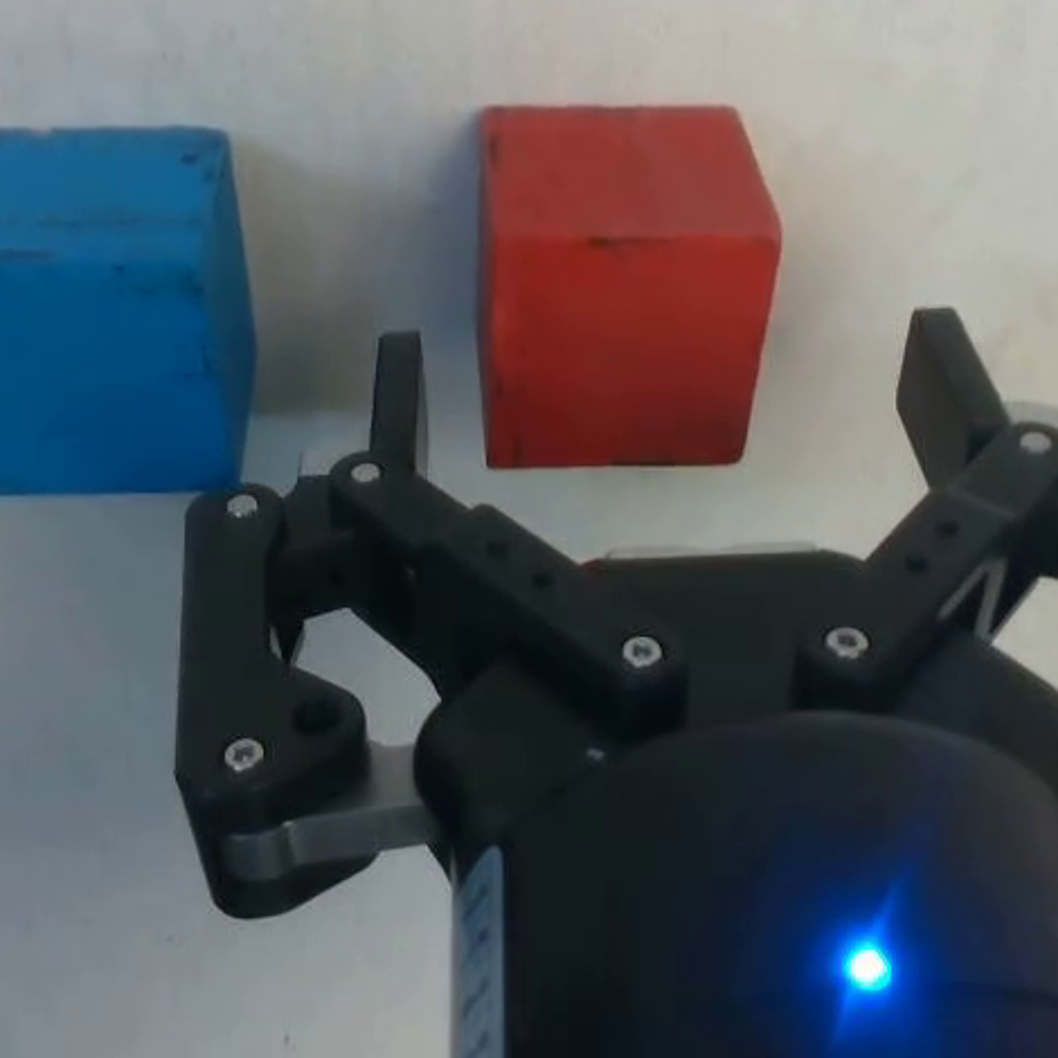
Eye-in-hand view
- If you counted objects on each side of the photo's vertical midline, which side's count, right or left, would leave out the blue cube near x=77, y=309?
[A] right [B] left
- A
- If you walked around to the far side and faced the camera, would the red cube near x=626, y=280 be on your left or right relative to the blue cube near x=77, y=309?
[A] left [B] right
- A
